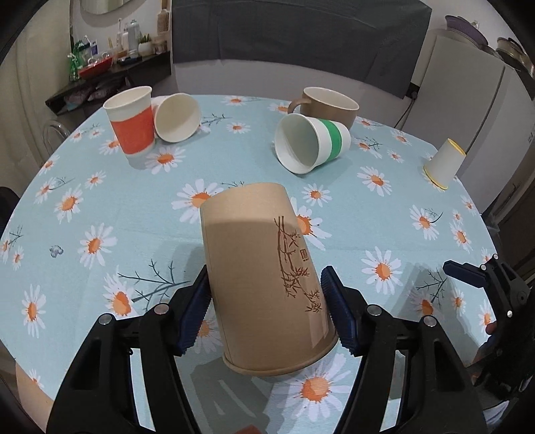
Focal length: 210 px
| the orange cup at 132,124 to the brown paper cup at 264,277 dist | 9.9 inches |
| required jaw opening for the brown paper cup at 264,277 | 2.0 inches |
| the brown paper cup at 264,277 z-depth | 3.3 inches |
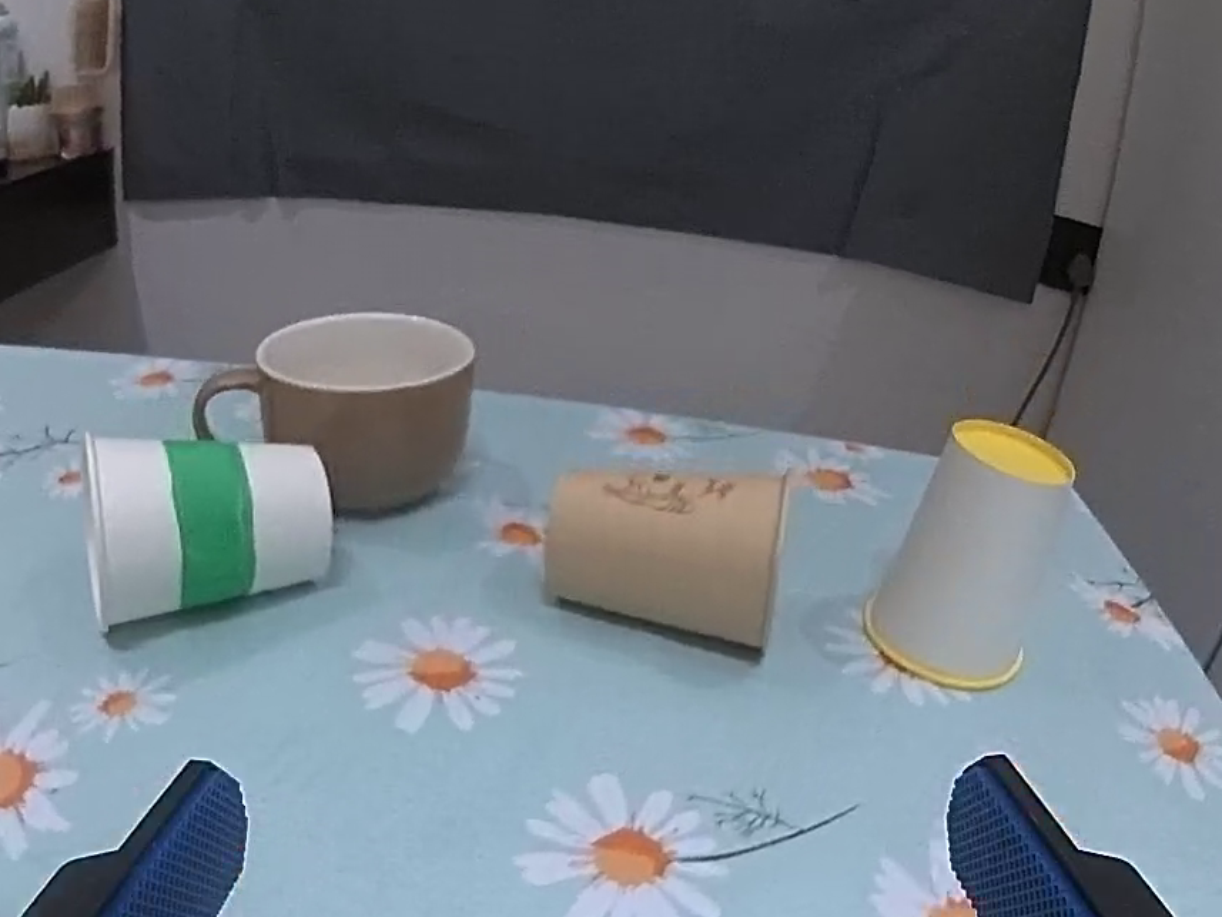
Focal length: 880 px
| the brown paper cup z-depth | 12.2 inches |
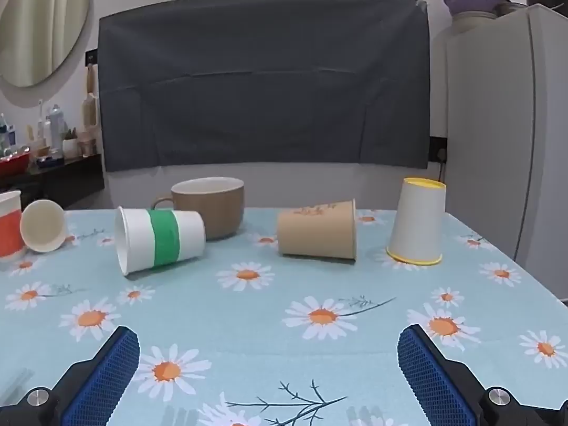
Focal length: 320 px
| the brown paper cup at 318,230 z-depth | 13.4 inches |
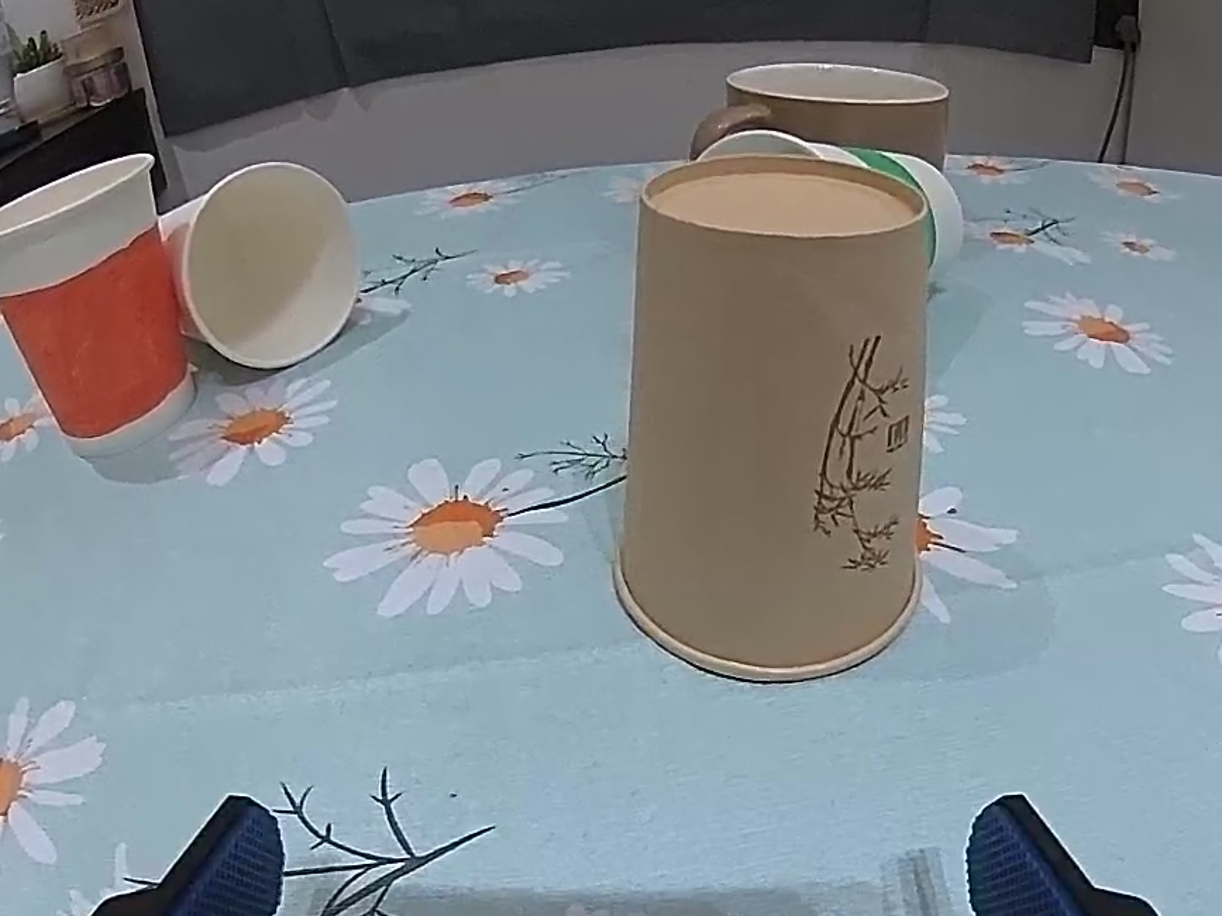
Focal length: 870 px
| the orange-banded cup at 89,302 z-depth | 8.9 inches |
